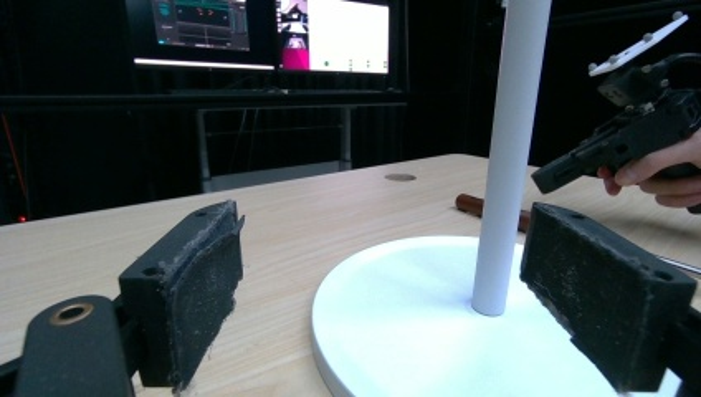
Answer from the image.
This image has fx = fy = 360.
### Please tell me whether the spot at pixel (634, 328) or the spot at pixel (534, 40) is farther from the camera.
The spot at pixel (534, 40).

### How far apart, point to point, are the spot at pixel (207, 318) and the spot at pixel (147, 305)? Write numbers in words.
Eighteen millimetres.

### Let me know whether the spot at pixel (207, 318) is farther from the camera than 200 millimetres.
No.

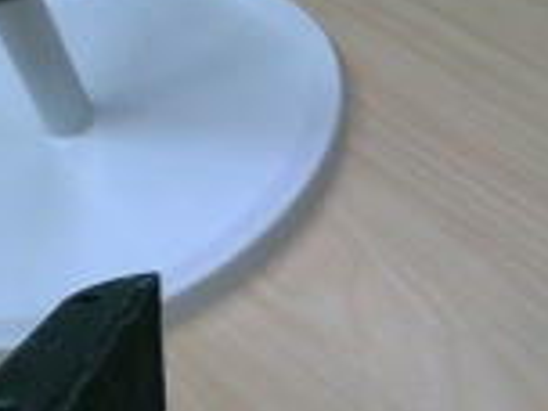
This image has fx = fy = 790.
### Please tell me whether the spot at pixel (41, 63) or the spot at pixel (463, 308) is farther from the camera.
The spot at pixel (41, 63).

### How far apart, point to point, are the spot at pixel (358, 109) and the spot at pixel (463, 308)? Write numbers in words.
One hundred two millimetres.

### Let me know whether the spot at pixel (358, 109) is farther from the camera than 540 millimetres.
No.

